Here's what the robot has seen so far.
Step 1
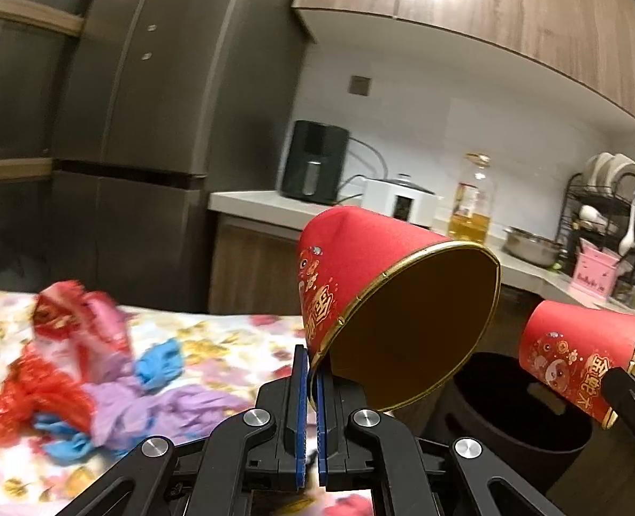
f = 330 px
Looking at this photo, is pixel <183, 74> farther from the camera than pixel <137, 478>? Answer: yes
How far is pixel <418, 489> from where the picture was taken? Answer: About 5.2 cm from the camera.
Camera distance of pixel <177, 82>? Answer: That's 73.1 cm.
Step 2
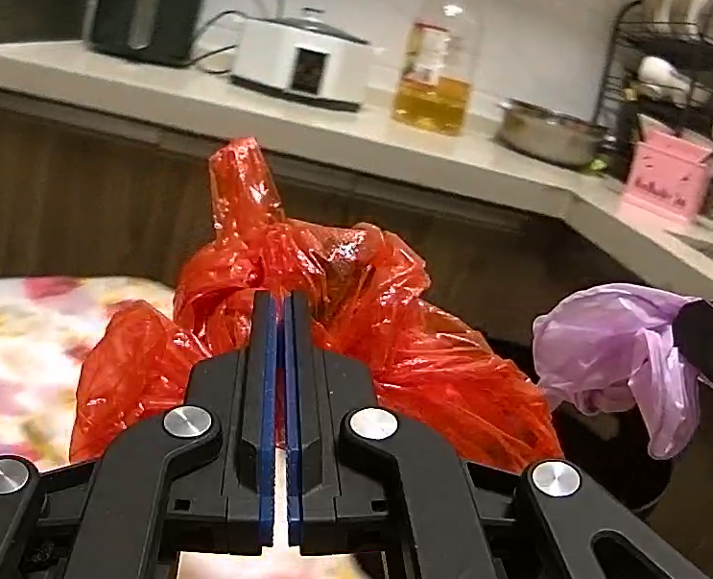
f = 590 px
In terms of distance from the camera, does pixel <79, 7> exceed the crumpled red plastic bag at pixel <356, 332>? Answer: yes
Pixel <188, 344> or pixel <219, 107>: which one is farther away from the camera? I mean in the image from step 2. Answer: It's pixel <219, 107>.
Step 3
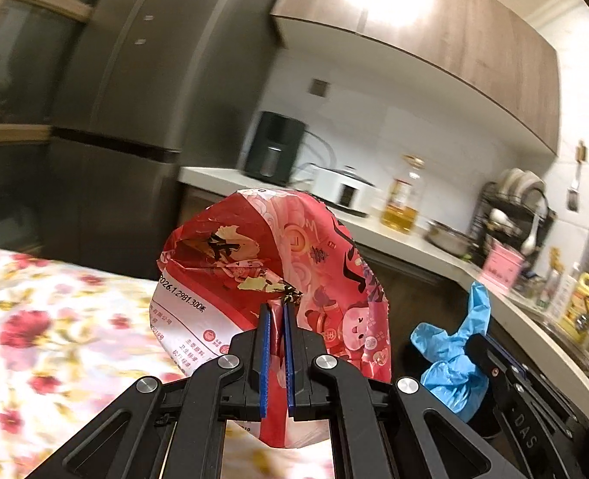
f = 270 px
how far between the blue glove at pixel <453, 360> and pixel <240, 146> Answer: Around 125.4 cm, point to point.
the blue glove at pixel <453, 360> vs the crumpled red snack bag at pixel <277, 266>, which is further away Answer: Farther: the blue glove
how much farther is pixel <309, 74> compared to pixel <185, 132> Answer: It's 46.6 cm deeper.
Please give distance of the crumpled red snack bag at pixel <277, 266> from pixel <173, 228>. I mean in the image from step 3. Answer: About 82.7 cm, straight-line.
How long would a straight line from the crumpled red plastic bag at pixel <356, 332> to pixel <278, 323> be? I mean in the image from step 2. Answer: Somewhere around 3.0 cm.
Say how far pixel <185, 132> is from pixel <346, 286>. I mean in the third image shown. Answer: 76.9 cm
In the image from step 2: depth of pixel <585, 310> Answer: Estimated at 18.9 cm.
